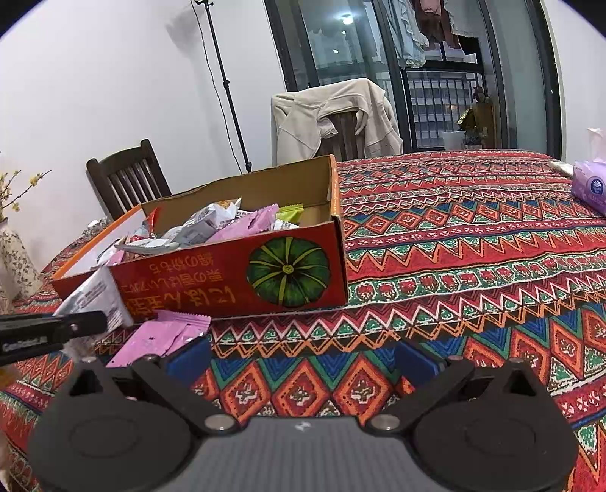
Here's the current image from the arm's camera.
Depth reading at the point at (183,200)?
40.7cm.
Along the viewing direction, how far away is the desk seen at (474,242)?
23.9cm.
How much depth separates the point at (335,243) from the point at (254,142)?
148.2cm.
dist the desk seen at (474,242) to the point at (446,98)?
389.4cm.
